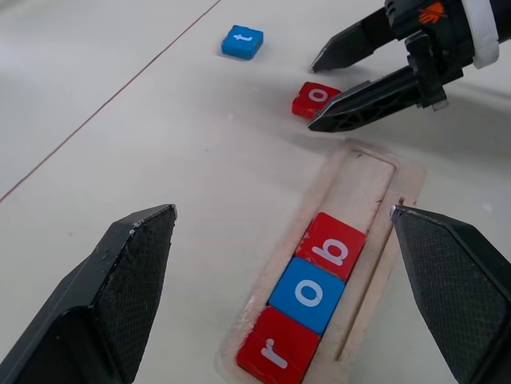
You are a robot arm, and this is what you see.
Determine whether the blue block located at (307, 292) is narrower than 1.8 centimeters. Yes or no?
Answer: no
